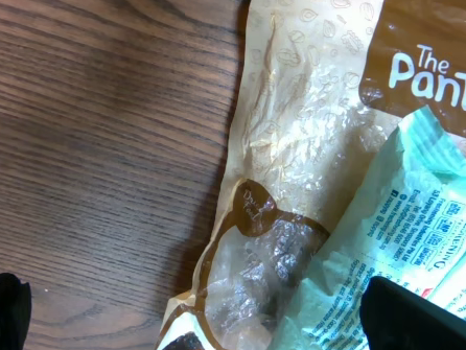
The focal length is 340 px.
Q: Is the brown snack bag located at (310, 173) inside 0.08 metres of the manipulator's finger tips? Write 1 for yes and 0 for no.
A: 1
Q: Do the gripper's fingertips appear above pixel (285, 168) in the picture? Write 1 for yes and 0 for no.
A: 0
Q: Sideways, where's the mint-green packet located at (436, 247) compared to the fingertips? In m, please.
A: 0.071 right
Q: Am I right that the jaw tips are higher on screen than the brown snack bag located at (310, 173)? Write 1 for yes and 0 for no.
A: 0
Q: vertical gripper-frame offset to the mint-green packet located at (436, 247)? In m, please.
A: 0.013 up
